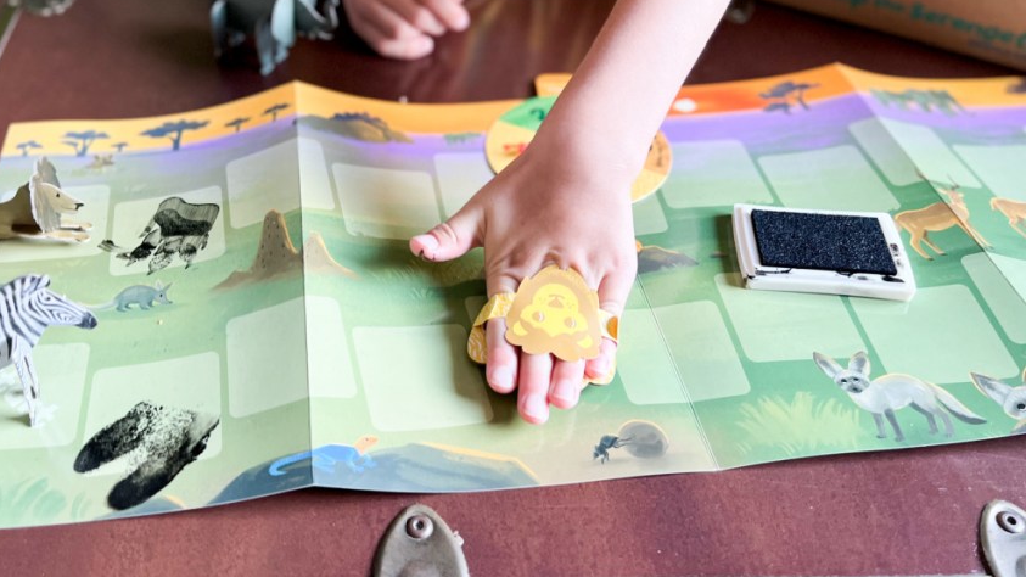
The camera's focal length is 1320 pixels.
[request] The white ink pad case @ column 822, row 252 — how long is it in mm?
[reply] 84 mm
[request] what's the real distance the yellow lion stamp @ column 555, row 315 to the white ink pad case @ column 822, row 252
(Unit: mm)
[reply] 136 mm
[request] distance camera the white ink pad case @ column 822, row 252
(Unit: mm)
[reply] 620 mm
